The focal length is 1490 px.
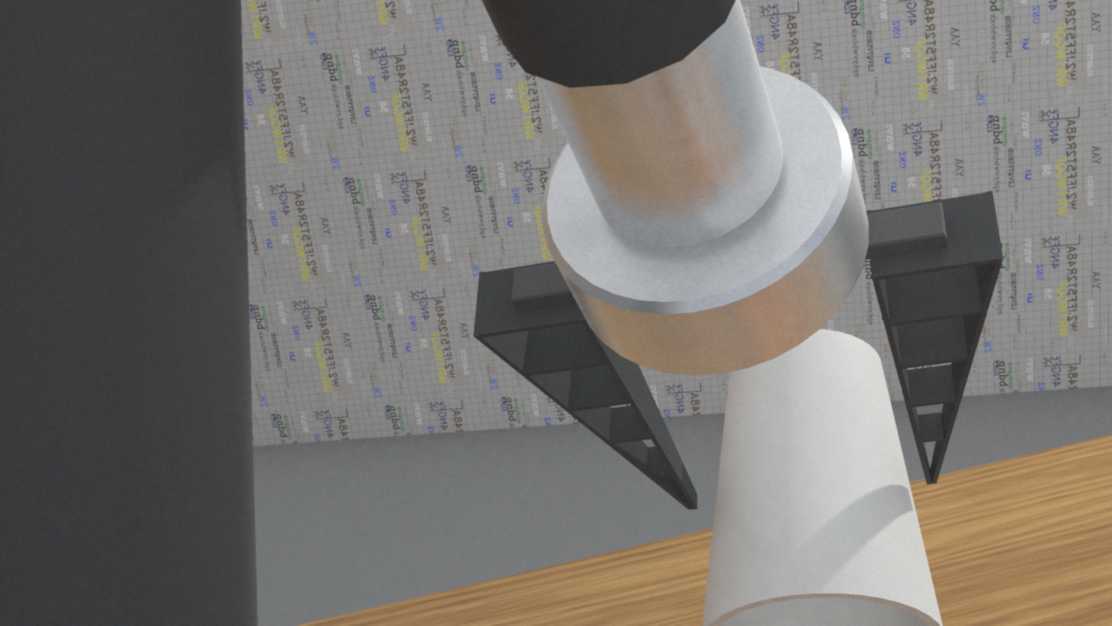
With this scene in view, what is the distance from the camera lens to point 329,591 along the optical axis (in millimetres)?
2715

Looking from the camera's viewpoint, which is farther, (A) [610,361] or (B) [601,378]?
(B) [601,378]

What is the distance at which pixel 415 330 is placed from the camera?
322.6 centimetres

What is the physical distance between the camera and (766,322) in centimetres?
34.0

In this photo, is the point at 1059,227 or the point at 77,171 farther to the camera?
the point at 1059,227

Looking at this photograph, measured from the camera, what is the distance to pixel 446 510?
9.701 ft

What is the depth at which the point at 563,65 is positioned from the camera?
290mm

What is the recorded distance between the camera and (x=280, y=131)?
309.6cm

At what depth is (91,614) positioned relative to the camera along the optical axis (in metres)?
0.218

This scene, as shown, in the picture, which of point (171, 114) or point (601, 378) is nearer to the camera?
point (171, 114)

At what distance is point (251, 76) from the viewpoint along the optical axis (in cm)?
306.1

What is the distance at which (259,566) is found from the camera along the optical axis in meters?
2.836

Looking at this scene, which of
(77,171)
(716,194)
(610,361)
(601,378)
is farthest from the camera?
(601,378)

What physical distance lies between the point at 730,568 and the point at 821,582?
1.25 inches

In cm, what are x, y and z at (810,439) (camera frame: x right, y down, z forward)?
(7.9, 3.9, 46.0)

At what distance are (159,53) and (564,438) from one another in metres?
3.005

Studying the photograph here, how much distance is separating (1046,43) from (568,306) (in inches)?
106.42

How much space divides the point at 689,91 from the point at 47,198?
13.9 centimetres

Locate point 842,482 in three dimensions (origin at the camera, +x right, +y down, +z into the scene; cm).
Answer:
(8.7, 5.1, 45.0)

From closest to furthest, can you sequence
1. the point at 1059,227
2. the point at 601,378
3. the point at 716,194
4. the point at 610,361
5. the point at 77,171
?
1. the point at 77,171
2. the point at 716,194
3. the point at 610,361
4. the point at 601,378
5. the point at 1059,227

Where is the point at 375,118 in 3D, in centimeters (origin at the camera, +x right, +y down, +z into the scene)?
(-37.3, -40.1, 306.5)

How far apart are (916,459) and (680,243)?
2.675 meters

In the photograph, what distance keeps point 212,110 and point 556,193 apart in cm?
15.1
